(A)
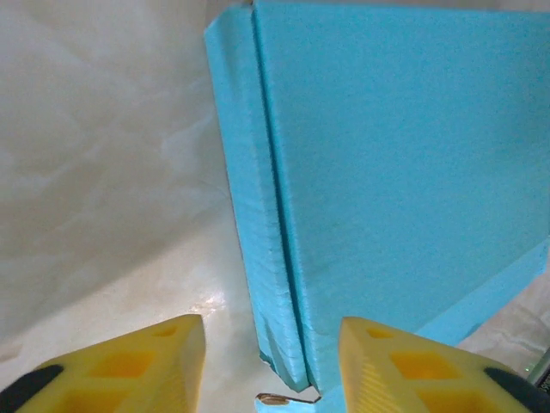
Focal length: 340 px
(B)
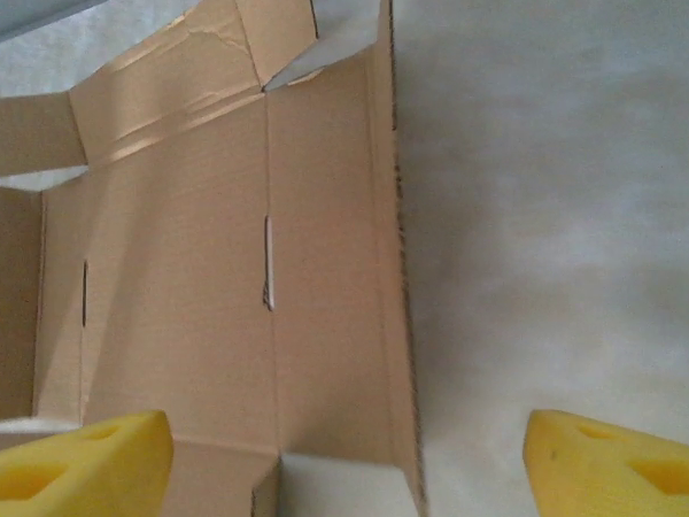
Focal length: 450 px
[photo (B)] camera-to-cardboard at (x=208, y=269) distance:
20.9 centimeters
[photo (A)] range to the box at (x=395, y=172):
12.8 centimeters
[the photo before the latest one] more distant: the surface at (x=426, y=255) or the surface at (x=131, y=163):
The surface at (x=426, y=255)
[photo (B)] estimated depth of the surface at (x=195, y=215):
21.8 centimeters
